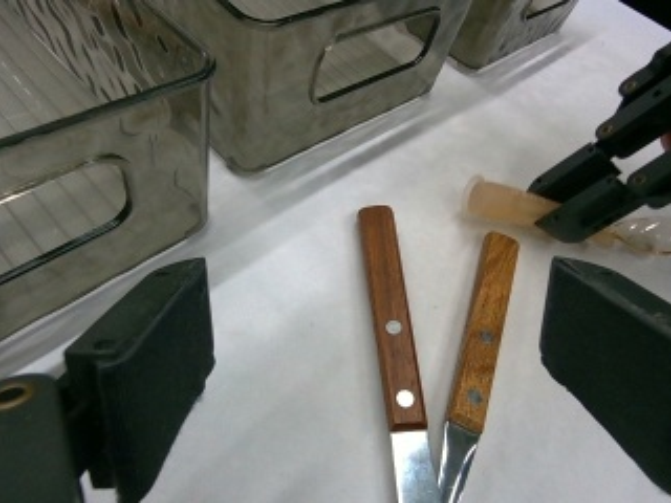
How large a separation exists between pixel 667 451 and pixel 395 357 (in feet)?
0.33

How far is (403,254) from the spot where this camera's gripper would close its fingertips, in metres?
0.10

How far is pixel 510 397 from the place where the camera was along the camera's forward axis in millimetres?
179

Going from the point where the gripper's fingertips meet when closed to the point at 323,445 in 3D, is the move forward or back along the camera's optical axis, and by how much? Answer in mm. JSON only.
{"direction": "forward", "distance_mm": 41}

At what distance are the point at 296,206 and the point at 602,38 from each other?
35.6 cm

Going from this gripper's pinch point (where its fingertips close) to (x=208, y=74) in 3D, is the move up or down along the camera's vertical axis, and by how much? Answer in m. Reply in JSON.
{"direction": "up", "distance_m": 0.059}

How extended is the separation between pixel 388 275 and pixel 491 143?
0.14 meters

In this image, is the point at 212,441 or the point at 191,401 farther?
the point at 212,441

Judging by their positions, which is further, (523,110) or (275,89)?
(523,110)

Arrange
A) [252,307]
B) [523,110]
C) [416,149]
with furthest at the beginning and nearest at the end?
1. [523,110]
2. [416,149]
3. [252,307]

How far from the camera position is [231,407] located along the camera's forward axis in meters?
0.15

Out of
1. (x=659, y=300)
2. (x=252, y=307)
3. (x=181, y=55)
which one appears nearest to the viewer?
(x=659, y=300)

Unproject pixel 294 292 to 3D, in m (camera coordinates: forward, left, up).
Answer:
(0.185, 0.017, -0.017)

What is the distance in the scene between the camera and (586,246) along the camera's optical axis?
23.8cm

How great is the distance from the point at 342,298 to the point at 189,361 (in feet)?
0.35

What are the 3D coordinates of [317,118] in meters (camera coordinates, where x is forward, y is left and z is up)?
(0.216, 0.008, 0.063)

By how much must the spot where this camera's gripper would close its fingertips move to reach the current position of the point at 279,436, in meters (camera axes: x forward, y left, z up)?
(0.039, 0.030, -0.055)

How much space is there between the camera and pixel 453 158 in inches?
10.08

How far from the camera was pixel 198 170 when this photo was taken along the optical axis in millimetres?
161

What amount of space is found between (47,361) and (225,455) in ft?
0.22

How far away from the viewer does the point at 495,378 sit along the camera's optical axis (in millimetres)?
182

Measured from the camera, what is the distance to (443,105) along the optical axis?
283mm

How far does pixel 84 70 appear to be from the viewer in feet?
0.69

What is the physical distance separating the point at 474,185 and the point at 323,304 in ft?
0.32

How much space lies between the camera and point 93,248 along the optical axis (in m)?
0.15

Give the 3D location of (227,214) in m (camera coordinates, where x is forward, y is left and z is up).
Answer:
(0.200, 0.047, 0.016)

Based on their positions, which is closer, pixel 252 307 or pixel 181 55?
pixel 181 55
